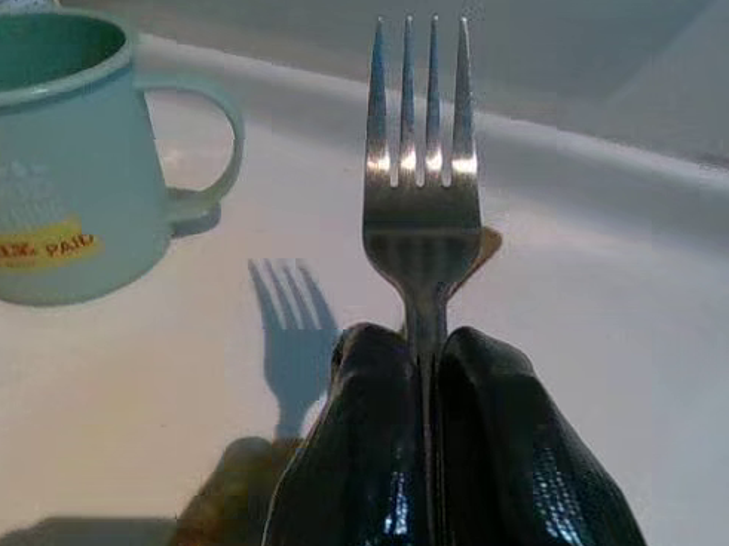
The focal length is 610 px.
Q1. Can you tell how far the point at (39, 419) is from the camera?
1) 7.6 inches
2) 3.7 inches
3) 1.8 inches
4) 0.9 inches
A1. 1) 7.6 inches

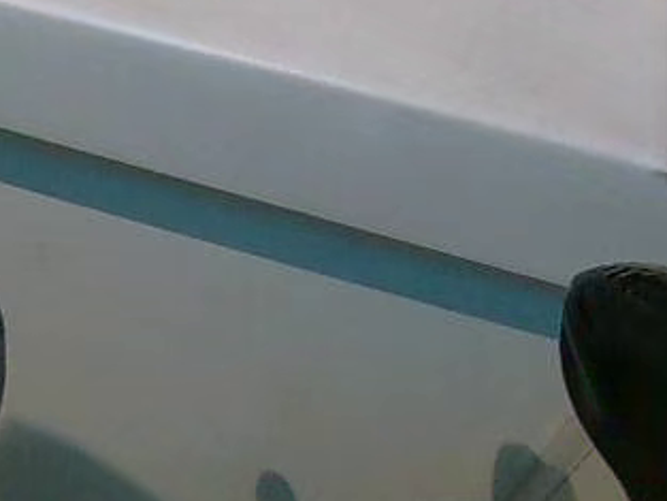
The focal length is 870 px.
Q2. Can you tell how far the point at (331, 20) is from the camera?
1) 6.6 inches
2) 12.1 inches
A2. 1) 6.6 inches

